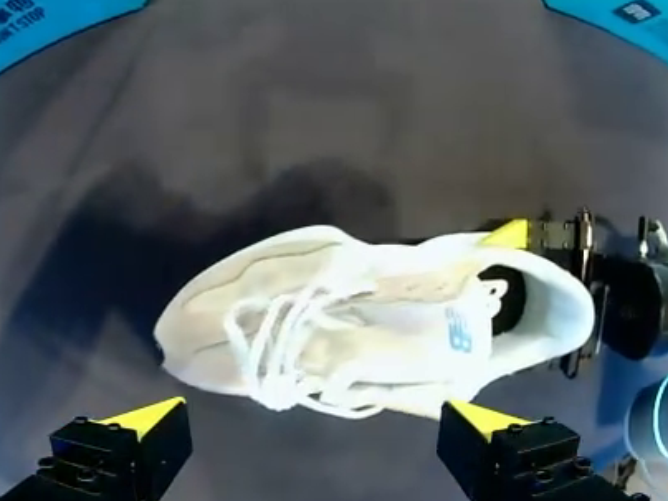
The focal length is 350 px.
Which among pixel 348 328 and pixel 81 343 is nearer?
pixel 348 328

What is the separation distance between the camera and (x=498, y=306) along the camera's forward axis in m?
0.243

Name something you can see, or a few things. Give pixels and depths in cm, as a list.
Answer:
- shoe [353, 323]: 18.4 cm

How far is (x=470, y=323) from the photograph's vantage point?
0.173 meters

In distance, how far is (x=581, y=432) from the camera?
0.328 m

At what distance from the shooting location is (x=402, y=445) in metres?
0.290

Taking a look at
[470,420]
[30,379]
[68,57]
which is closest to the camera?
[470,420]

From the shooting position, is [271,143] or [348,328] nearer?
[348,328]

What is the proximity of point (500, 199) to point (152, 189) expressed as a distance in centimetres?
28.5

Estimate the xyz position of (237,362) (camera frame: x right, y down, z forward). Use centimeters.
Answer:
(-5.6, 6.5, 19.0)

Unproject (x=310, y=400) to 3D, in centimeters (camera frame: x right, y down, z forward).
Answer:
(-1.2, 7.9, 17.2)

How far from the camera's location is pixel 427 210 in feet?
0.887

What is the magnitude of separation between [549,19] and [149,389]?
1.814 feet

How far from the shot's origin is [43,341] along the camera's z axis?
238 mm

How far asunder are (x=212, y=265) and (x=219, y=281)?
0.137 ft

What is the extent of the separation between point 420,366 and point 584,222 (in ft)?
0.582

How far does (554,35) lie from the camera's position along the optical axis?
0.272 meters

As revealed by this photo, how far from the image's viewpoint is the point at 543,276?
0.196 meters
